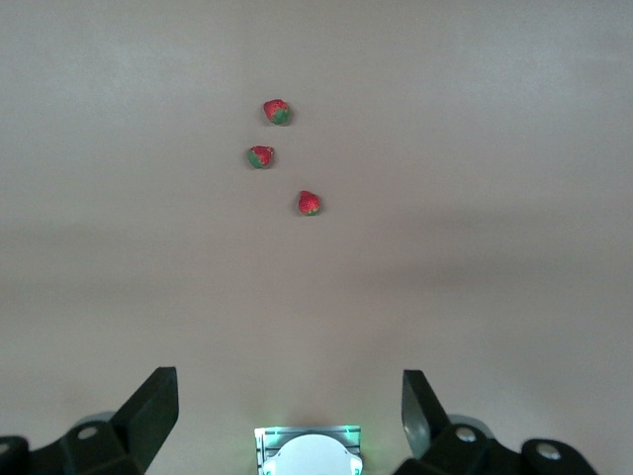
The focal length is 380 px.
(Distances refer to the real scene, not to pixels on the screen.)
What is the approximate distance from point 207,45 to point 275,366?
20.37 inches

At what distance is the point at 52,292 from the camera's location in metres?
0.615

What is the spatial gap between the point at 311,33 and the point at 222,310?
0.441 metres

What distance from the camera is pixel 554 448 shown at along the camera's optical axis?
0.312 ft

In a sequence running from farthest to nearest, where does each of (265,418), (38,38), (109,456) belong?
(265,418) > (38,38) > (109,456)

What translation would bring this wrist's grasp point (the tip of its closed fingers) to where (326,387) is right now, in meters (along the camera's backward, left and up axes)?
(-0.525, -0.025, -0.208)

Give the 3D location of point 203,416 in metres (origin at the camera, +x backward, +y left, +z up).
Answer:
(-0.699, 0.213, -0.325)

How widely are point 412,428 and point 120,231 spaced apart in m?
0.576

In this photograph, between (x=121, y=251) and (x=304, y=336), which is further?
(x=304, y=336)

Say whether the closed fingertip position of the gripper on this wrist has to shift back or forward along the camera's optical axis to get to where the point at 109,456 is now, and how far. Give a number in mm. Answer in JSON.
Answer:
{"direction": "back", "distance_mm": 70}

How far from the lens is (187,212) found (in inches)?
22.99

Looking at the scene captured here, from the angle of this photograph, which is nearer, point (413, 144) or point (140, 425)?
point (140, 425)

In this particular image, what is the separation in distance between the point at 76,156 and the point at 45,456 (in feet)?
1.841

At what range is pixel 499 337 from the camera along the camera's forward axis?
669 millimetres

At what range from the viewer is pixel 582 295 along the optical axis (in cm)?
65.0

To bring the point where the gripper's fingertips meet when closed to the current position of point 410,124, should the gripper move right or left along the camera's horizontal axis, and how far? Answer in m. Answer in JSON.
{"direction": "right", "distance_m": 0.145}

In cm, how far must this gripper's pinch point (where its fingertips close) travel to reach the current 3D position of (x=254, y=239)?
45.0

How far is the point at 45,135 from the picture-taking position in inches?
21.39

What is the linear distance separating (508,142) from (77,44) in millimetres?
623

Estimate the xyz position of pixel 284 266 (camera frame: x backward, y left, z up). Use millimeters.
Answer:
(-615, 56, -44)

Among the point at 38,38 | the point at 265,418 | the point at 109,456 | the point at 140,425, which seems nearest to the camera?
the point at 109,456

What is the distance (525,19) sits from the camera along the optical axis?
0.520 meters

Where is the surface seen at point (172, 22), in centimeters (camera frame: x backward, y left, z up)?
(-50.6, 19.5, 28.9)

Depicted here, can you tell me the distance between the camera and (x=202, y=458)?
0.728m

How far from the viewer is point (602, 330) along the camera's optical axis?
0.672m

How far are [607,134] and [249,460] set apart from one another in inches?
32.80
